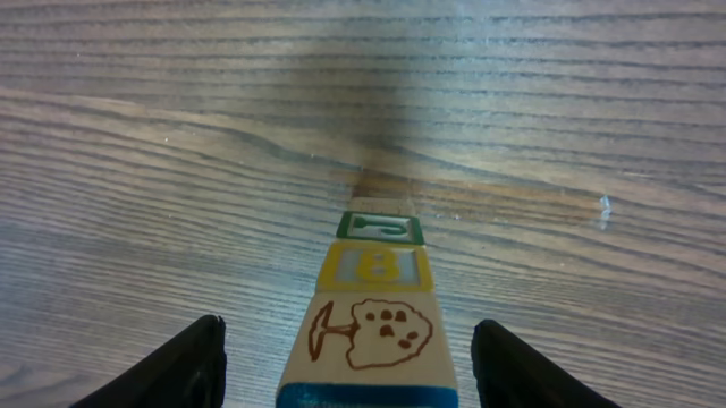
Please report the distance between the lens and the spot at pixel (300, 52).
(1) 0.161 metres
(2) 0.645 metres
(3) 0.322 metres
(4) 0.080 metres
(1) 0.161 metres
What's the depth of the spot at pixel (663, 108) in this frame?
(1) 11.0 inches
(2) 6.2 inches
(2) 6.2 inches
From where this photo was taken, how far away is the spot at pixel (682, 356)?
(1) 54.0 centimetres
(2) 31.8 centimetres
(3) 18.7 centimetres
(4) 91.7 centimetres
(3) 18.7 centimetres
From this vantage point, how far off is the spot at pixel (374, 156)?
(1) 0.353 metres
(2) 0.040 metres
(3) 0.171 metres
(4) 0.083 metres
(3) 0.171 metres
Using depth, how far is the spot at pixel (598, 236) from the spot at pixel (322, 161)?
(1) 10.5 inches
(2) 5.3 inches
(2) 5.3 inches
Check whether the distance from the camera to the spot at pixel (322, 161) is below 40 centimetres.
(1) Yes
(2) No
(1) Yes
